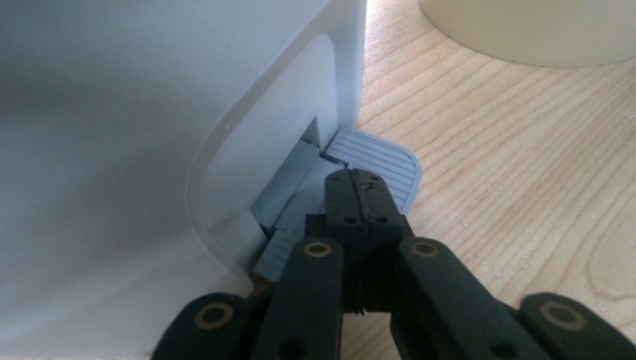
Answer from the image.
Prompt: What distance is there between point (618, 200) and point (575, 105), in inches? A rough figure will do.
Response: ~2 inches.

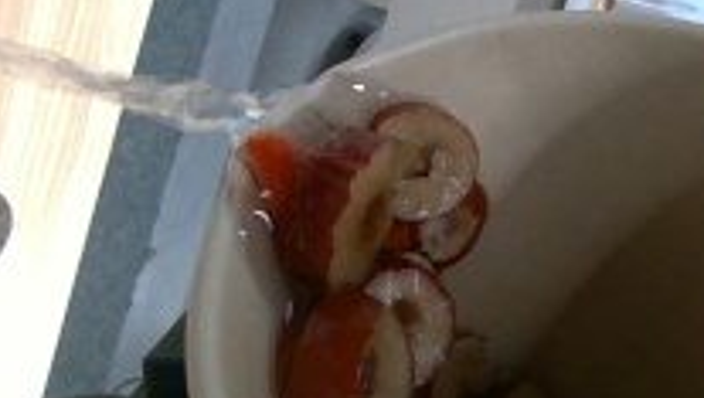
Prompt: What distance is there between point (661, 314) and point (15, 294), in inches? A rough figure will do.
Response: ~17 inches.

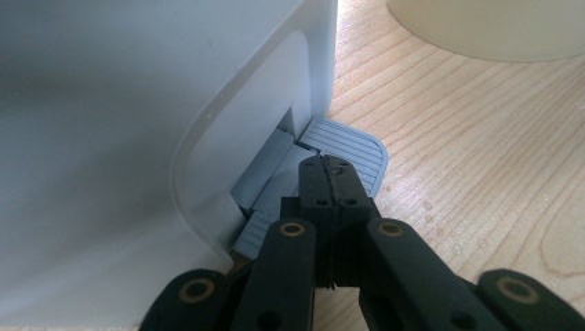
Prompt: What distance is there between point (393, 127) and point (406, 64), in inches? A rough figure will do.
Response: ~2 inches.

